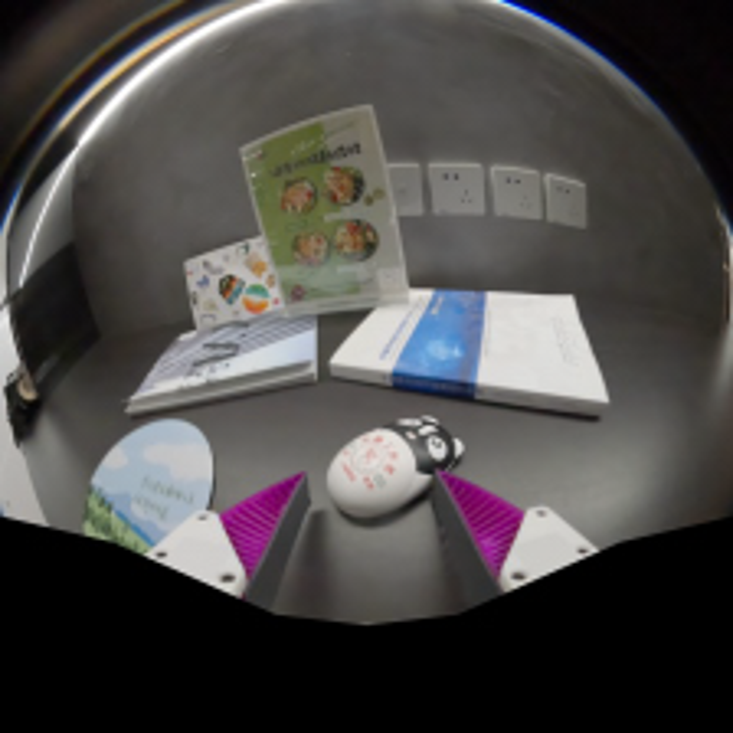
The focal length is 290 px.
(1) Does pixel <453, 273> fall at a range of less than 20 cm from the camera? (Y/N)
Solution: N.
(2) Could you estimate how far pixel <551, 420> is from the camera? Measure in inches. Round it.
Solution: 9 in.
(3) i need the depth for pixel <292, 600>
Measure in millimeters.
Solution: 128 mm.
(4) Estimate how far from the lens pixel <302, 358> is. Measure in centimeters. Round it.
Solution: 34 cm.
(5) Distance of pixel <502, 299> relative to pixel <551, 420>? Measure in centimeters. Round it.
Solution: 22 cm.
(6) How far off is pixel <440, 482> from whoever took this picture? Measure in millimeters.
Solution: 143 mm.
